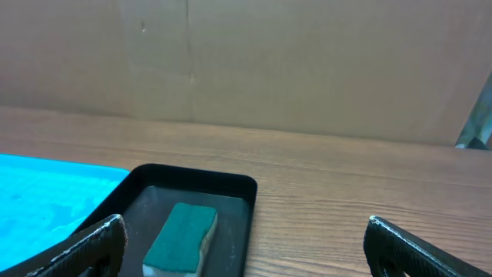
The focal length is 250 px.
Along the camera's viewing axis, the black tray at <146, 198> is 37 centimetres out.
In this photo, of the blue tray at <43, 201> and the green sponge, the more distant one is the blue tray.
